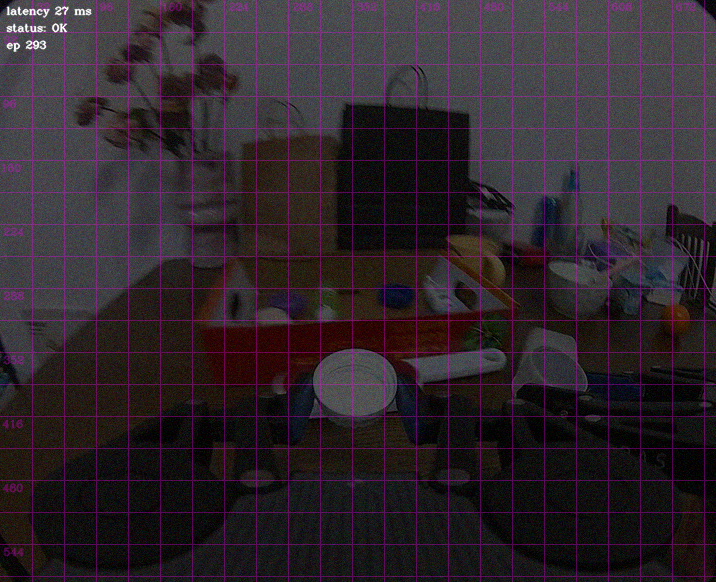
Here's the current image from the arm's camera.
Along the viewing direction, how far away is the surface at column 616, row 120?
about 641 mm
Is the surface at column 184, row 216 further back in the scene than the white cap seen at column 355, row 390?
yes
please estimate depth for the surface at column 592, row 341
about 393 mm
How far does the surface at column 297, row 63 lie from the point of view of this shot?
about 594 mm
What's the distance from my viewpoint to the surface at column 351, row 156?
about 593 mm
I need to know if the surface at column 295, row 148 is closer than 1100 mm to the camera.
yes
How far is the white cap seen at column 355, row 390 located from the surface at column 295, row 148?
about 603 mm
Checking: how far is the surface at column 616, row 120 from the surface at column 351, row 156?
about 801 mm
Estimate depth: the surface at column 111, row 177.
about 653 mm
